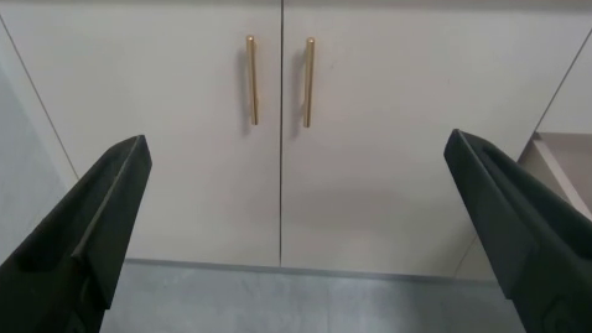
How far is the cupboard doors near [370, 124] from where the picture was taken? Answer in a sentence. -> I'd say 66.0 centimetres.
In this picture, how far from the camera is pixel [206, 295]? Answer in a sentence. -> Its depth is about 100.9 centimetres.
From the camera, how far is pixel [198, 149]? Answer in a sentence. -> It's 70.6 centimetres away.
